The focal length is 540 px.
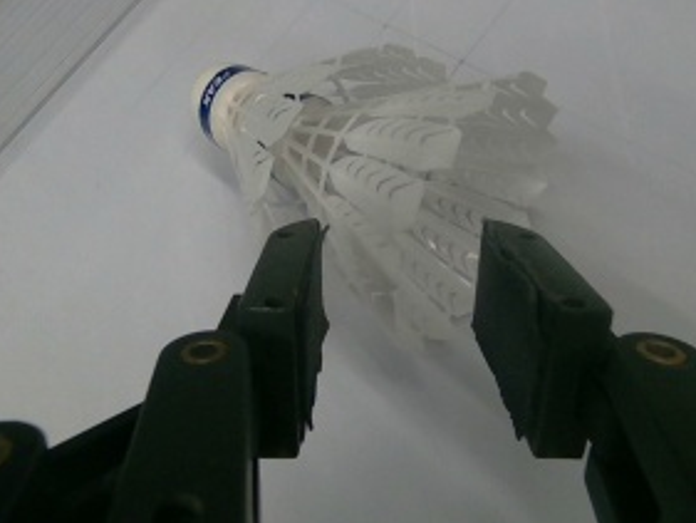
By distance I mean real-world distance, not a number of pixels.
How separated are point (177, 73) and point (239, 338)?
0.488 ft

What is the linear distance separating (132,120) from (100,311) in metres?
0.069

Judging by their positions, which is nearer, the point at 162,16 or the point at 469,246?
the point at 469,246

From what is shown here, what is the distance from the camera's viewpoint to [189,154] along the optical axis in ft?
0.591

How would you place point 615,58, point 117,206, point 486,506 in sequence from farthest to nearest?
point 117,206
point 615,58
point 486,506

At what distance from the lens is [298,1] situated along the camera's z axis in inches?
7.49

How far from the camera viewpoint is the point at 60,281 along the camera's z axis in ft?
0.580

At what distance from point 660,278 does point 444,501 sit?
0.077 m

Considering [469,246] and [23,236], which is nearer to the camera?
[469,246]

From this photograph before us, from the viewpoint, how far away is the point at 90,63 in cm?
20.5

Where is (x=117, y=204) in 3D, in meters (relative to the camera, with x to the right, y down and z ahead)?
(-0.077, -0.019, 0.181)

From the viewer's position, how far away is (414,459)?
134mm

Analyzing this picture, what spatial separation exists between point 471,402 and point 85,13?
8.06 inches

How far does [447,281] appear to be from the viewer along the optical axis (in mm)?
141

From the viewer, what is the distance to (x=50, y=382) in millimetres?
166

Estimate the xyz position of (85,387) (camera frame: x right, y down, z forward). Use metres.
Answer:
(-0.078, 0.038, 0.163)

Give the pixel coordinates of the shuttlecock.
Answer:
[380, 167]

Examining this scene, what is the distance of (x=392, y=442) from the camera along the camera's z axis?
137 mm
